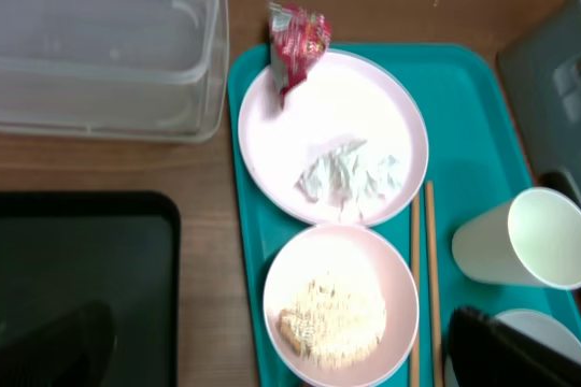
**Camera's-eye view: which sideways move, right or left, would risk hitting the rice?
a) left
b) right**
b

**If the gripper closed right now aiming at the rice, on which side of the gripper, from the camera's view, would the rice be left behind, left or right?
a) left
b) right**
b

